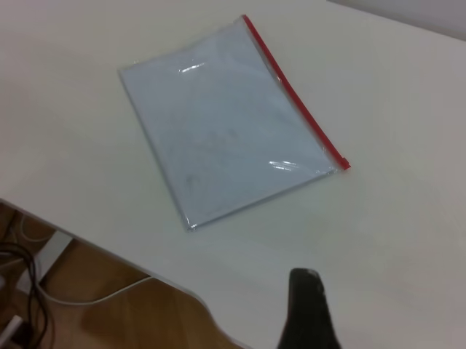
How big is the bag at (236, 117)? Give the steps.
Actual span ~ 22.7 cm
Opposite edges: (154, 153), (294, 92)
Span in the image = sqrt((294 - 154)**2 + (153 - 92)**2) = 153 px
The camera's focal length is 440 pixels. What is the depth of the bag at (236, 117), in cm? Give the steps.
Depth = focal length * actual span / span in the image = 440 * 22.7 / 153 = 65.3 cm
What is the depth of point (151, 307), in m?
1.25
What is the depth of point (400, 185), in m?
0.58
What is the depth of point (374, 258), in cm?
52.7
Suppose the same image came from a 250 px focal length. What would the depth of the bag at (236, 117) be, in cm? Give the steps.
Depth = focal length * actual span / span in the image = 250 * 22.7 / 153 = 37.1 cm
